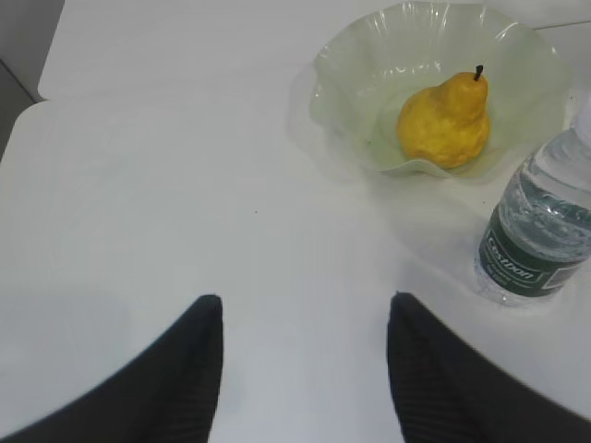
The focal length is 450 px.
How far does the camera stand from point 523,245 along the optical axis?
0.263 m

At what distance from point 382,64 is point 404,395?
1.346 feet

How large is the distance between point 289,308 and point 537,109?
0.885ft

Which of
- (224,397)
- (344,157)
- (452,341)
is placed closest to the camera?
(452,341)

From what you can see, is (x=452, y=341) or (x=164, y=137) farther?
(x=164, y=137)

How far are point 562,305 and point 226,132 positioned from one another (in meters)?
0.325

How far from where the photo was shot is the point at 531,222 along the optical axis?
25.0cm

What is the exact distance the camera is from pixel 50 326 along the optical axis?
1.190 ft

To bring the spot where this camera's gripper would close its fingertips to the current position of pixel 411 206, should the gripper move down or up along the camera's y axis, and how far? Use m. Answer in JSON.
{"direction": "up", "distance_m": 0.032}

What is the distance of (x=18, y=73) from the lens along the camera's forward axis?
3.792 ft

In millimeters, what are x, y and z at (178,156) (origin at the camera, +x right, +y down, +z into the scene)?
(-115, -49, 445)

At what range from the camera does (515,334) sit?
12.53 inches

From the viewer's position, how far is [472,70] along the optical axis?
455mm

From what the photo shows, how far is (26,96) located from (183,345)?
1.350 meters

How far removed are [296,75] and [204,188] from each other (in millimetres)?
169

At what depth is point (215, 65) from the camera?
0.517m

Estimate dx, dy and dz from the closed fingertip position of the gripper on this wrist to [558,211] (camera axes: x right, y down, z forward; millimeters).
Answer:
(133, -29, 116)

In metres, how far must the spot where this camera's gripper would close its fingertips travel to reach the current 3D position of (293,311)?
0.230

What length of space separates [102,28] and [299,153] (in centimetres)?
34.0

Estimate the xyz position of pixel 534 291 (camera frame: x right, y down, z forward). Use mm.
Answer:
(153, 54, 295)

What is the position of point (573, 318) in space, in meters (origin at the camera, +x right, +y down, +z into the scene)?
(0.194, 0.079, 0.320)

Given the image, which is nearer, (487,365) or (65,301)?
(487,365)

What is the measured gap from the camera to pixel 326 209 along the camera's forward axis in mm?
392

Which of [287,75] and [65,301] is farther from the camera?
[287,75]

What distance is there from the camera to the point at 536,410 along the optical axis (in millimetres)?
70

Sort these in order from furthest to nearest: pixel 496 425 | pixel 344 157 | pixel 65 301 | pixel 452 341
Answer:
pixel 344 157 → pixel 65 301 → pixel 452 341 → pixel 496 425

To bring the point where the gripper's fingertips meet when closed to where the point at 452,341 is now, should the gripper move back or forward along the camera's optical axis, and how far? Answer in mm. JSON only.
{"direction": "back", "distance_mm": 27}
